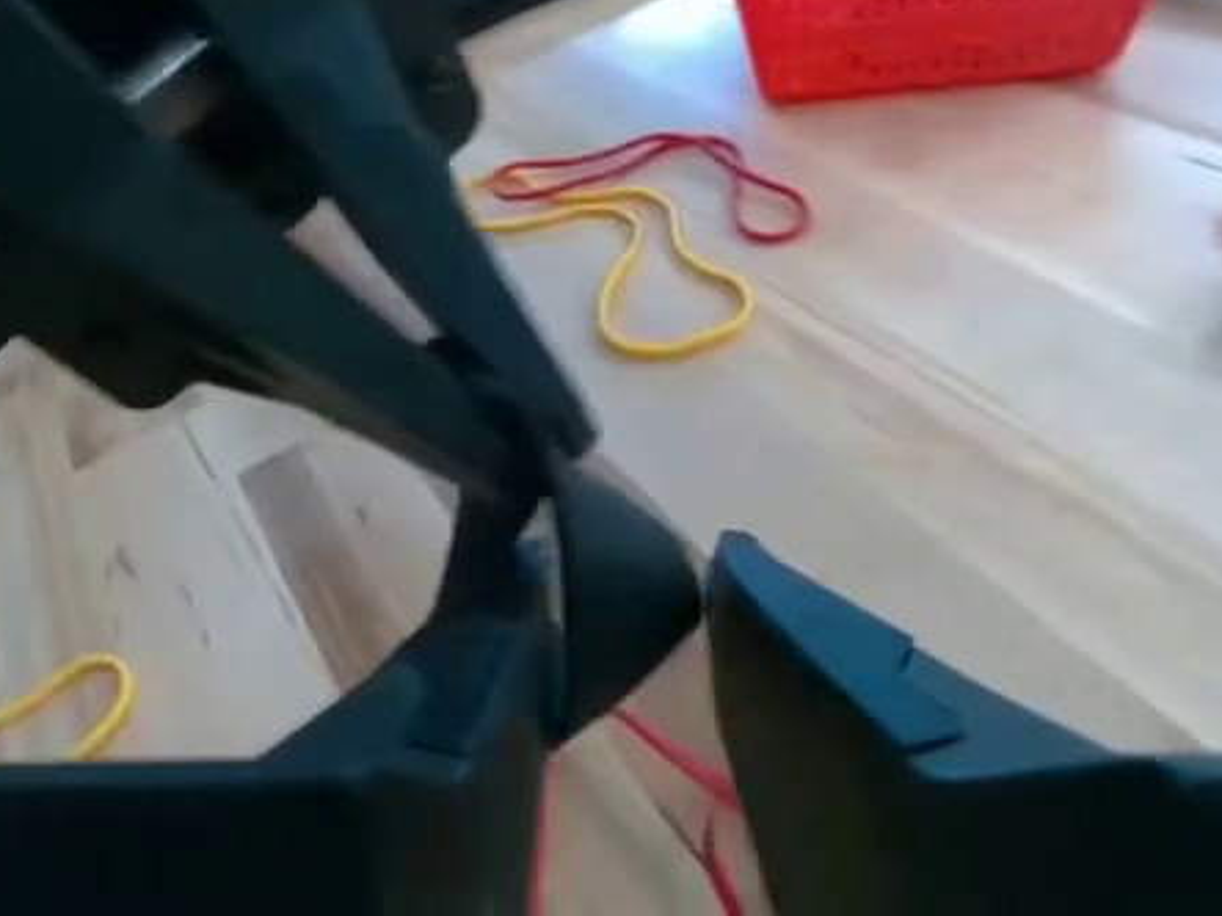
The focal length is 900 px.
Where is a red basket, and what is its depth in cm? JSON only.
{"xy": [889, 6], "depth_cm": 31.0}
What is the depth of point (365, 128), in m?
0.097
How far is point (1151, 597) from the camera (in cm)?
18.3
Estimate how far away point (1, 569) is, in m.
0.254
